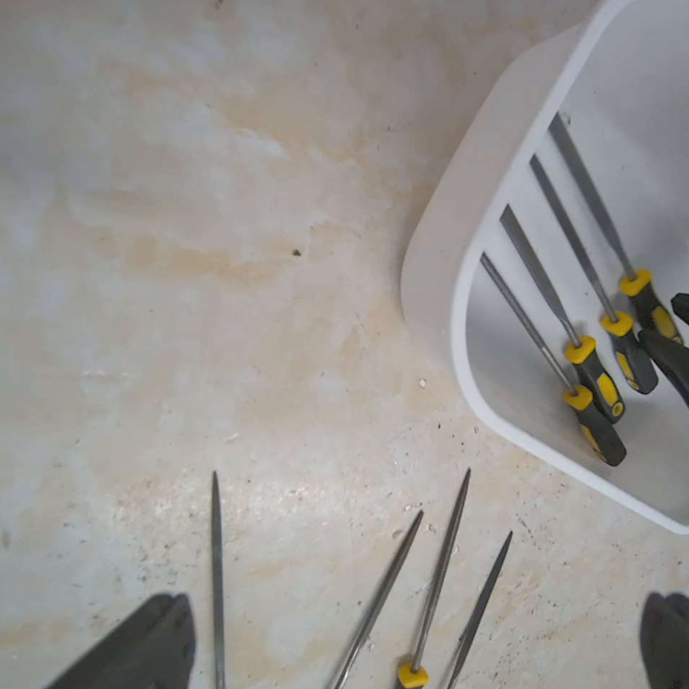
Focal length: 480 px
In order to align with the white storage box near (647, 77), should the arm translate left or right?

right

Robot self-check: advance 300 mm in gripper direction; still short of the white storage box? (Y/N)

N.

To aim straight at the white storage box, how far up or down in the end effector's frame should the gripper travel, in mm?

up 84

